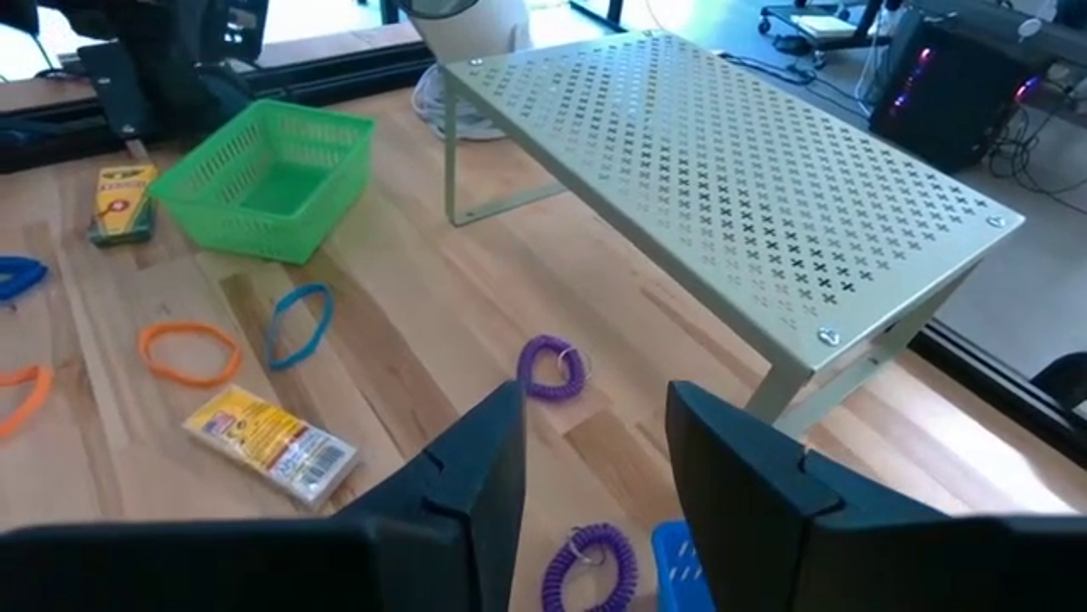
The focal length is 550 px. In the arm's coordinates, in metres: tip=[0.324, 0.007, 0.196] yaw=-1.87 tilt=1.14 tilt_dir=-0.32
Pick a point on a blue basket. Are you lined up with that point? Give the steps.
Blue basket: at (681, 578)
Spot straight below the gripper: below the picture
Error right in the picture: about 0.052 m
Error up in the picture: about 0.021 m
Picture right, in the arm's axes = (cos(yaw), sin(yaw)) = (cos(-1.87), sin(-1.87)) = (-0.295, -0.956)
Picture up, in the arm's axes = (-sin(yaw), cos(yaw)) = (0.956, -0.295)
Move = error right * picture right + error up * picture up = 0.052 * (-0.295, -0.956) + 0.021 * (0.956, -0.295) = (0.005, -0.056) m
Target = tip + move = (0.324, 0.007) + (0.005, -0.056) = (0.329, -0.049) m
Distance to move = sqrt(0.005^2 + (-0.056)^2) = 0.056 m
Lined up (within 0.02 m)? 0.056 >= 0.02, so no
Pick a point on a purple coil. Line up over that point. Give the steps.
Purple coil: at (546, 342)
Spot straight below the gripper: below the picture
Error right in the picture: about -0.008 m
Error up in the picture: about 0.193 m
Picture right, in the arm's axes = (cos(yaw), sin(yaw)) = (cos(-1.87), sin(-1.87)) = (-0.295, -0.956)
Picture up, in the arm's axes = (-sin(yaw), cos(yaw)) = (0.956, -0.295)
Move = error right * picture right + error up * picture up = -0.008 * (-0.295, -0.956) + 0.193 * (0.956, -0.295) = (0.187, -0.049) m
Target = tip + move = (0.324, 0.007) + (0.187, -0.049) = (0.511, -0.042) m
Distance to move = sqrt(0.187^2 + (-0.049)^2) = 0.193 m
Already lined up (within 0.02 m)? 0.193 >= 0.02, so no
